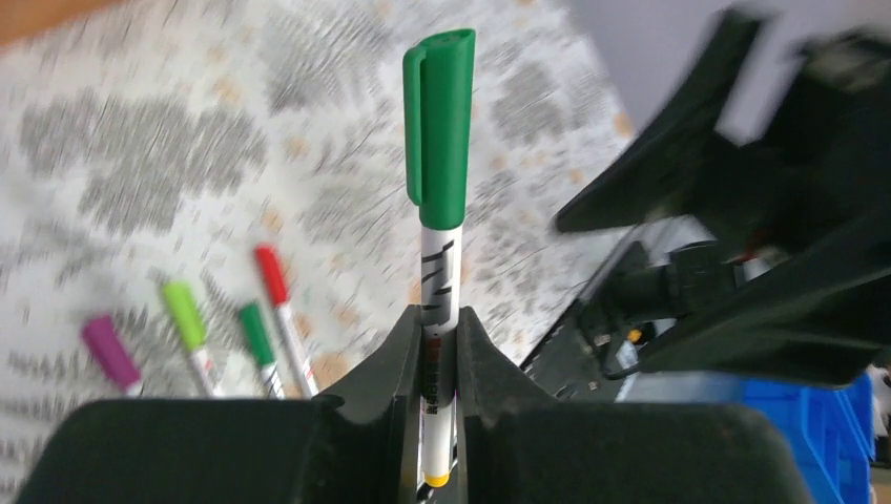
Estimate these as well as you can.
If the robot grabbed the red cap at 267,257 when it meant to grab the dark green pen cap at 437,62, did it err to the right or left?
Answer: left
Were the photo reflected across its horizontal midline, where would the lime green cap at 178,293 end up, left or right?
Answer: left
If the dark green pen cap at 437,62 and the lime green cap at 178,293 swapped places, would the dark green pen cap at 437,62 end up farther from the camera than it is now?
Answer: yes
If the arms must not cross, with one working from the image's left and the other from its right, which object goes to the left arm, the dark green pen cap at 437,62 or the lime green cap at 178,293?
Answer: the lime green cap
